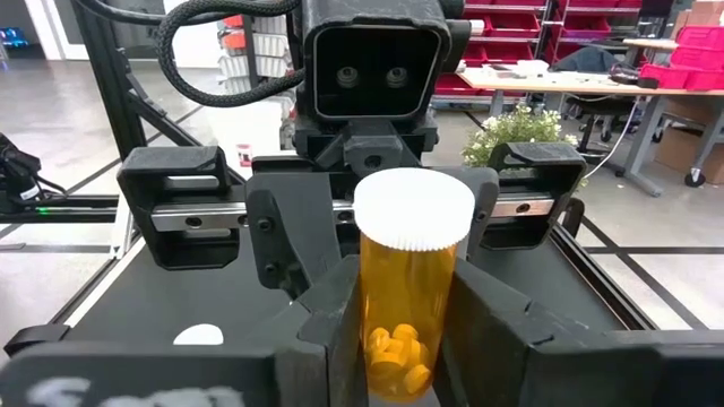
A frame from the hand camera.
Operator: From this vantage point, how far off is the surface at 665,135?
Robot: Maybe 124.1 inches.
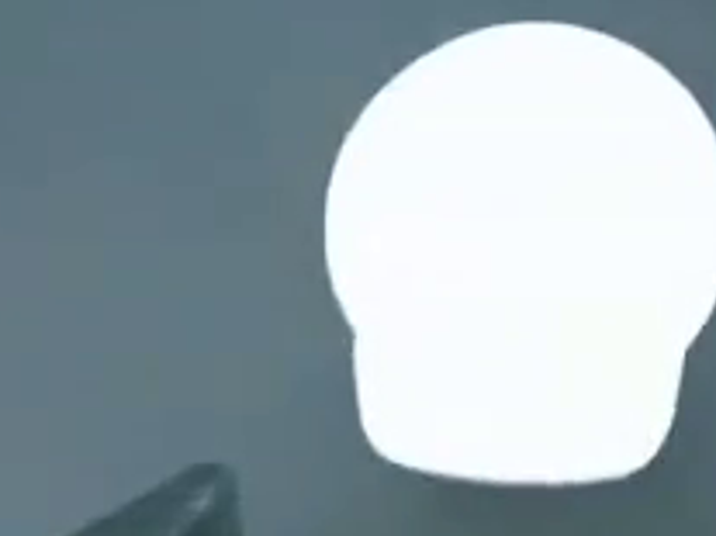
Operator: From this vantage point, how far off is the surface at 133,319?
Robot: Maybe 7.8 inches.
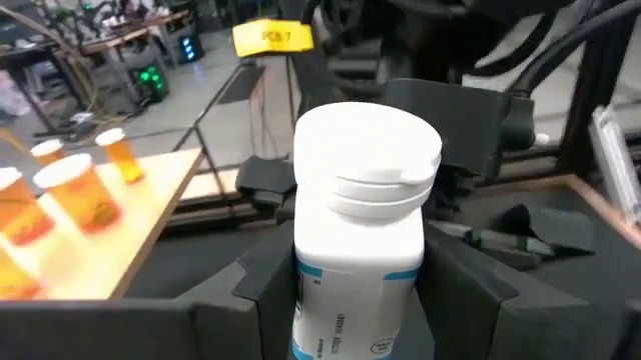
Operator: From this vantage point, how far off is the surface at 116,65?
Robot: Maybe 153.3 inches.
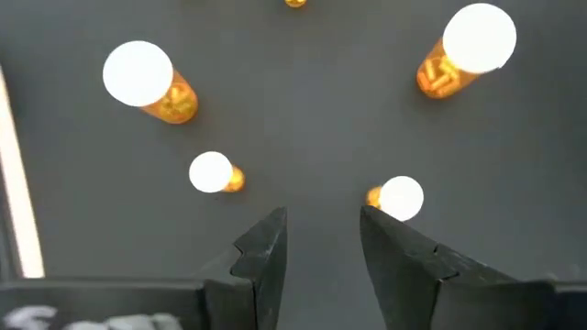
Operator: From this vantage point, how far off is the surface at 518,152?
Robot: Maybe 9.8 inches.
